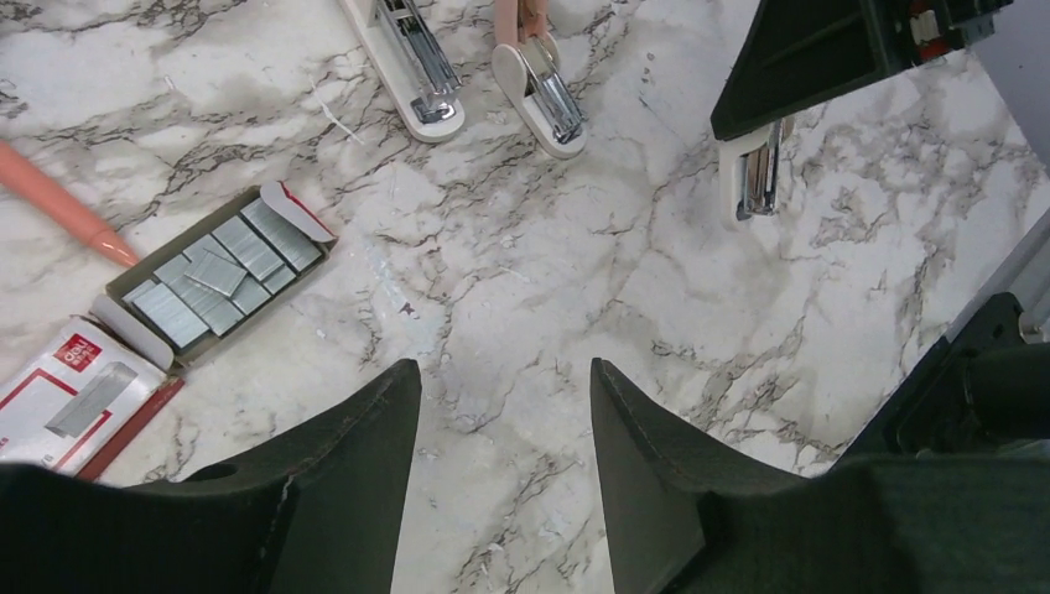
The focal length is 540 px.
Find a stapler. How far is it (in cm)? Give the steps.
Position in the image: (526, 58)
Edges: (502, 88), (558, 71)
Size in pixels = √((558 − 502)² + (88 − 71)²) = 59 px
Actual size ≈ 3.1 cm
Distance from the camera = focal length × actual size ÷ size in pixels = 540 × 3.1 ÷ 59 = 28.4 cm
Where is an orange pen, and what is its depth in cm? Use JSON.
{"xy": [24, 182], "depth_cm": 19.1}
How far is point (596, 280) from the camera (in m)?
0.286
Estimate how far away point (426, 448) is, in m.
0.235
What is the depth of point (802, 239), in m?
0.355
